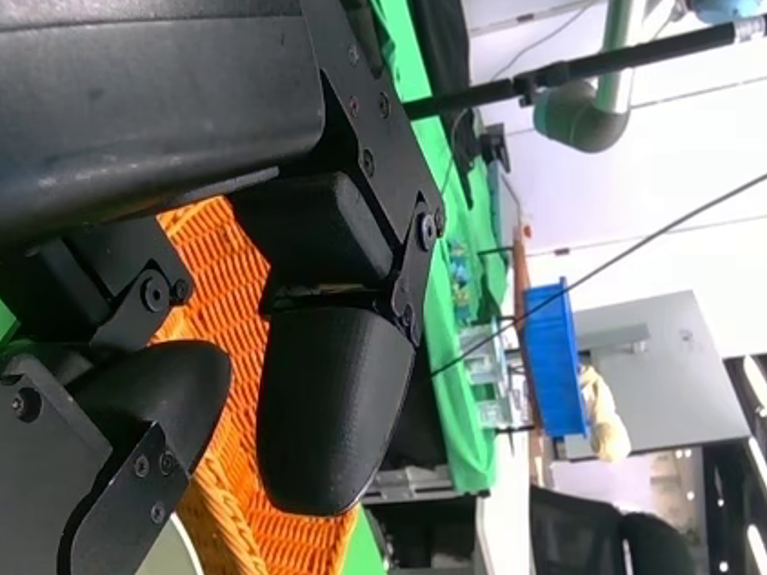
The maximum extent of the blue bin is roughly 262 mm.
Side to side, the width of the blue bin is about 77 mm.
